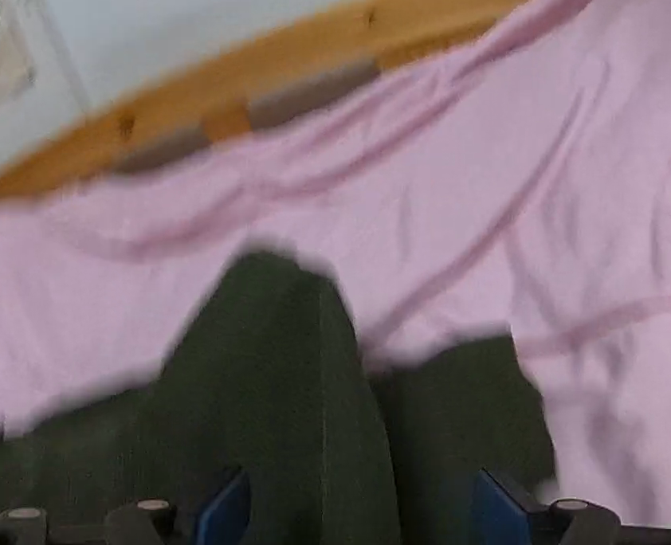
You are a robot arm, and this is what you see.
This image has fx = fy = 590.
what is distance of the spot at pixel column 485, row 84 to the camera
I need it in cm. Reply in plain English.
It's 47.0 centimetres away.

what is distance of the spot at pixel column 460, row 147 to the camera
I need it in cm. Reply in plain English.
It's 43.2 centimetres away.

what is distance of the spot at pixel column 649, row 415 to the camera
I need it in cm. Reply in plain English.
It's 21.3 centimetres away.

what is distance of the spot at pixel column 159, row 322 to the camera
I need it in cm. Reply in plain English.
It's 47.0 centimetres away.

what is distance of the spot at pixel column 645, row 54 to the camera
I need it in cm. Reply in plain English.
It's 32.4 centimetres away.

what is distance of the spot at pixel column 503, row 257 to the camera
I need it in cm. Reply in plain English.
It's 33.7 centimetres away.

